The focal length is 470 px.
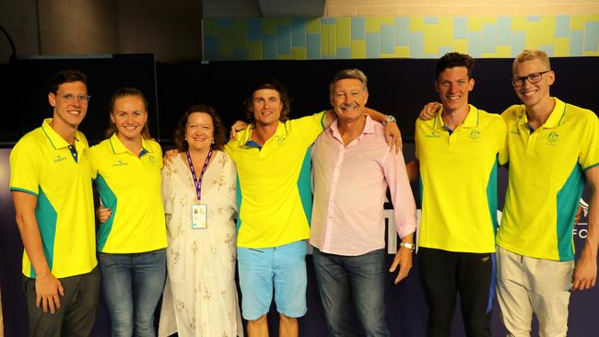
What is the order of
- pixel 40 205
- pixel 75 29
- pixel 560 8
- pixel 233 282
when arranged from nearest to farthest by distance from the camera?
pixel 40 205 → pixel 233 282 → pixel 560 8 → pixel 75 29

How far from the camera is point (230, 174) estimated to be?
7.71 ft

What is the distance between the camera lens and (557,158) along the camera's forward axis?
1.99 m

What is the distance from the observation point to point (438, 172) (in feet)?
7.04

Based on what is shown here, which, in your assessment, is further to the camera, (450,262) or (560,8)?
(560,8)

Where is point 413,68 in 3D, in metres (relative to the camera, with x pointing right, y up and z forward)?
(1.08, 0.94, 4.41)

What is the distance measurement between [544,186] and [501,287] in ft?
1.70

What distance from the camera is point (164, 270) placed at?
2293 mm

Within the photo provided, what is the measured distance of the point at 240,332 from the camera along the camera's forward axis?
2.49 meters

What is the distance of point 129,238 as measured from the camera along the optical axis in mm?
2180

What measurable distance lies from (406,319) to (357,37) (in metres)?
3.97

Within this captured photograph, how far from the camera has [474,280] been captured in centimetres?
211

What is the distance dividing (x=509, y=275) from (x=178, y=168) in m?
1.65

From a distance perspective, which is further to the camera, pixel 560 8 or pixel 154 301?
pixel 560 8

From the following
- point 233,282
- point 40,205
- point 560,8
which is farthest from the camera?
point 560,8

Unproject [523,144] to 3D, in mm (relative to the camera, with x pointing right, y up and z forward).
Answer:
(992, 108, 2064)

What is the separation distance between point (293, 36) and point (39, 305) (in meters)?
4.56

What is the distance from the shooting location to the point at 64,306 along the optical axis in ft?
6.81

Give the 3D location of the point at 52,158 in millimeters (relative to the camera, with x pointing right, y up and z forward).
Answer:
(-1073, 42, 2025)

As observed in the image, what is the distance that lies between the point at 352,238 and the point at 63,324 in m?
1.39

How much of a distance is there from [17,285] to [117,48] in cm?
696

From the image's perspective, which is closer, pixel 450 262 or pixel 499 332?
pixel 450 262

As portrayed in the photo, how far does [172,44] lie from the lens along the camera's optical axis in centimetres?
899
